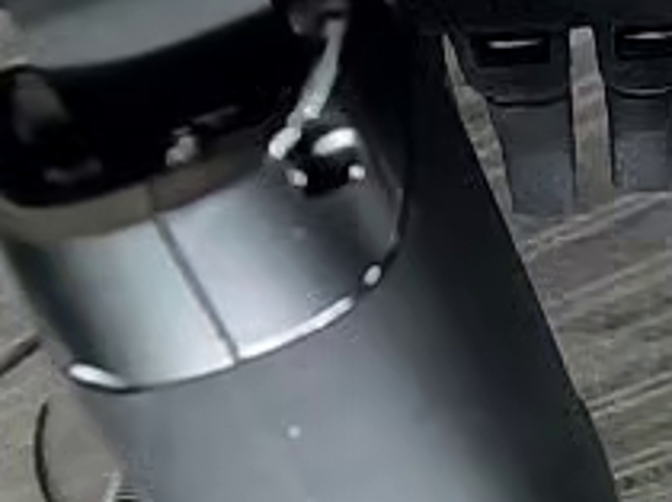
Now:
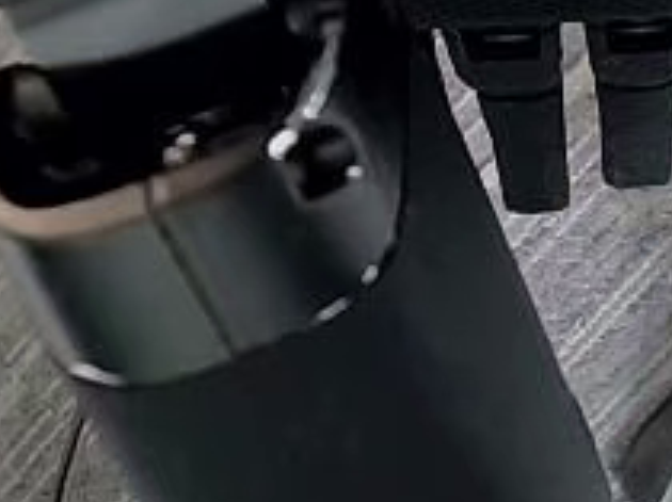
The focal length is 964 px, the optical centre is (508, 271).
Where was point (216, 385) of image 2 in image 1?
on the gripper
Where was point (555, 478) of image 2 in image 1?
on the gripper
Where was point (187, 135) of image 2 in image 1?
on the gripper
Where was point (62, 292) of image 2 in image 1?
on the gripper
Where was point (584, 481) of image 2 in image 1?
on the gripper
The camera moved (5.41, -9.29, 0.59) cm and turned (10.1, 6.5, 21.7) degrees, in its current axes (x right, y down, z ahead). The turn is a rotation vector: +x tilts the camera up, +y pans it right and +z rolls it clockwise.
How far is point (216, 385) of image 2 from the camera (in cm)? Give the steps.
Match in image 1: it moves with the camera, so can't triangulate
Depth by eye ≈ 6.8 cm
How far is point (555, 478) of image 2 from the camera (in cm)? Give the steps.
Match in image 1: it moves with the camera, so can't triangulate
Depth by eye ≈ 8.2 cm
